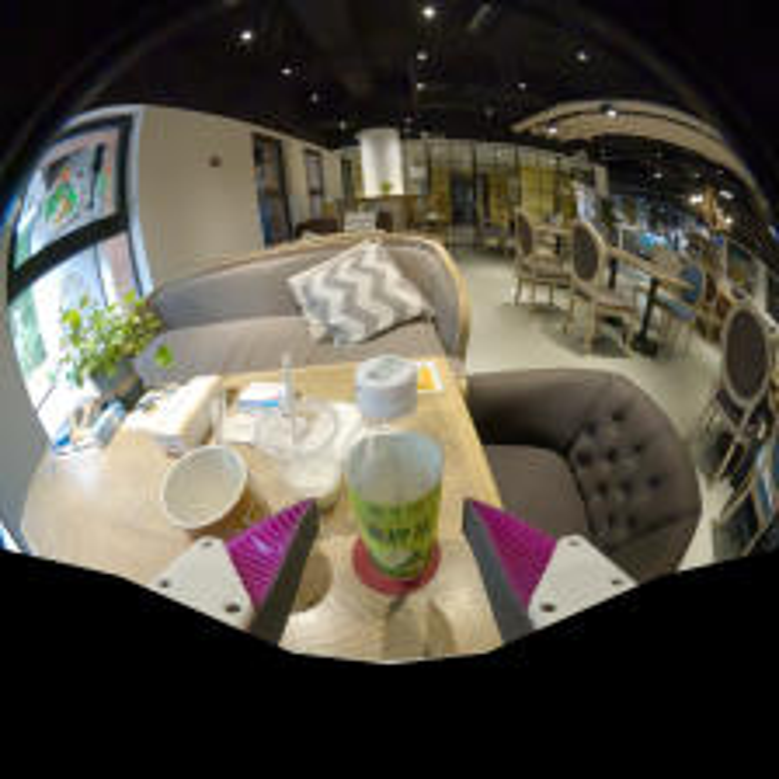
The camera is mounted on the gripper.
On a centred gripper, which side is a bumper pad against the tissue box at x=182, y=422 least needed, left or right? right
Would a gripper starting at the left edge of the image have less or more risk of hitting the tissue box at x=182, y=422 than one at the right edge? more
